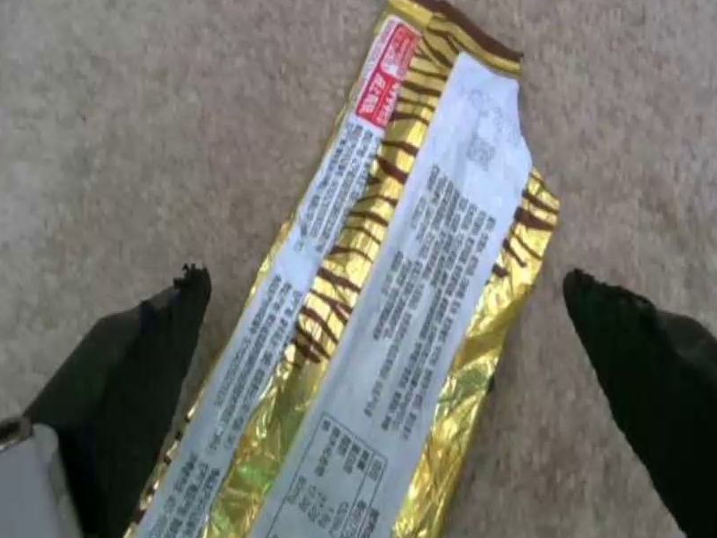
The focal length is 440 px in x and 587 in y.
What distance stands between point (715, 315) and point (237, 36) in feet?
0.587

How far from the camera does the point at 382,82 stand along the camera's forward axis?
0.458ft

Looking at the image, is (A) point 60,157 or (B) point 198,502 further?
(A) point 60,157

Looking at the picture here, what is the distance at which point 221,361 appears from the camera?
11.6cm

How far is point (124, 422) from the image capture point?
3.15 inches

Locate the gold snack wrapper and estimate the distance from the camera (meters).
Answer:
(387, 320), 0.120 meters

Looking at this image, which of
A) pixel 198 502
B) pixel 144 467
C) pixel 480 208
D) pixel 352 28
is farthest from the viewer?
pixel 352 28

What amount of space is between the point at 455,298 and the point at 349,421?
40 millimetres

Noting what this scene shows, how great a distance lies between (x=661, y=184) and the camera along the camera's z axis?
15.6 centimetres

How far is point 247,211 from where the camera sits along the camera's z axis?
13.8cm

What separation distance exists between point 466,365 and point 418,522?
1.35 inches

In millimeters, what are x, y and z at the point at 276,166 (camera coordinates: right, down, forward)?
(-27, -25, 142)

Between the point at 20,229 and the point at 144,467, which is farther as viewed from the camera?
the point at 20,229

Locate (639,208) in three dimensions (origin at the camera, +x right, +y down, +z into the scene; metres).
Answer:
(0.098, -0.016, 0.153)

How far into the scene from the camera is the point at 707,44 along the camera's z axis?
170 millimetres

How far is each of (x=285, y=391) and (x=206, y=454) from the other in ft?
0.077

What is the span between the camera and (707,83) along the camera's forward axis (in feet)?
0.546

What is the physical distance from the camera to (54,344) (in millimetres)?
125
